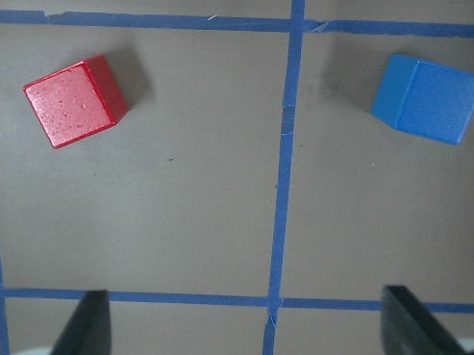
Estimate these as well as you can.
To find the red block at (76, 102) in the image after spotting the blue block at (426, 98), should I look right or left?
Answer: left
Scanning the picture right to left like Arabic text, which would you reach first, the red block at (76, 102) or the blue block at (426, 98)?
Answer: the blue block
